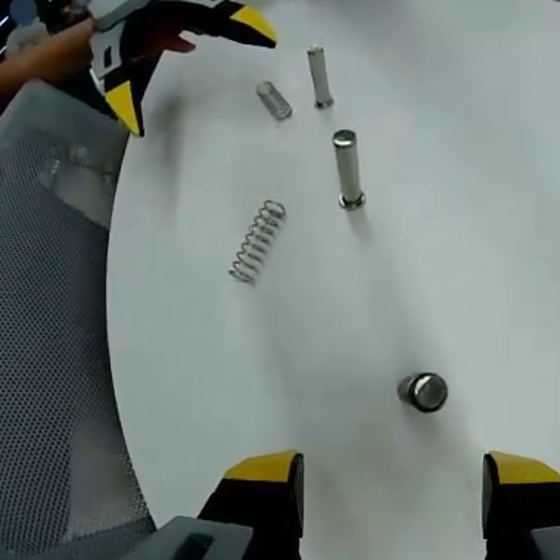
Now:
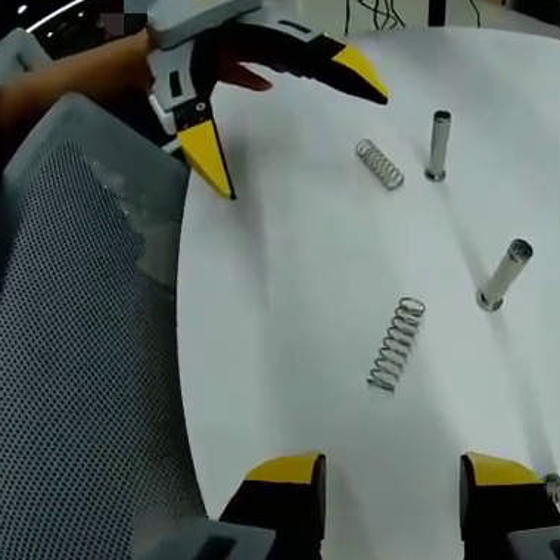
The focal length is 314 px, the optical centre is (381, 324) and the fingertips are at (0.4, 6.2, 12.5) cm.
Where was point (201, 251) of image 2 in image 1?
[132, 190]
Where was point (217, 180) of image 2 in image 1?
[130, 124]
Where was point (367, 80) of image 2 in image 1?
[258, 30]
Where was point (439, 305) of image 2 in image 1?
[306, 213]
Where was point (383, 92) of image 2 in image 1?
[273, 37]
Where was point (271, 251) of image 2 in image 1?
[184, 182]
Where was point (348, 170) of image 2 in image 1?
[252, 108]
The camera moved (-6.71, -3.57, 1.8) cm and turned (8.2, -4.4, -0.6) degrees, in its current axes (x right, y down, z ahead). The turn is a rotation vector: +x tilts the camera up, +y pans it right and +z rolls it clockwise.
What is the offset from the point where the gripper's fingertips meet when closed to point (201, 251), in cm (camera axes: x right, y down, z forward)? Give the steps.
In image 1: (132, 190)
Lens distortion: too large to triangulate
Estimated depth: about 20.7 cm
Right of the camera: about -13.8 cm
Down from the camera: about -5.6 cm
From the fingertips = (right, down, depth) - fingertips = (-13.8, -5.6, 20.7) - (0.4, 6.2, 12.5) = (-14.2, -11.8, 8.2) cm
Would the fingertips close on that exact spot? no
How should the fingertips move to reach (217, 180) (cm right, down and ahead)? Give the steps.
In image 1: (130, 124)
Lens distortion: too large to triangulate
Estimated depth: about 13.3 cm
Right of the camera: about -8.4 cm
Down from the camera: about -7.4 cm
From the fingertips = (right, down, depth) - fingertips = (-8.4, -7.4, 13.3) - (0.4, 6.2, 12.5) = (-8.8, -13.6, 0.8) cm
Would the fingertips close on that exact spot? no
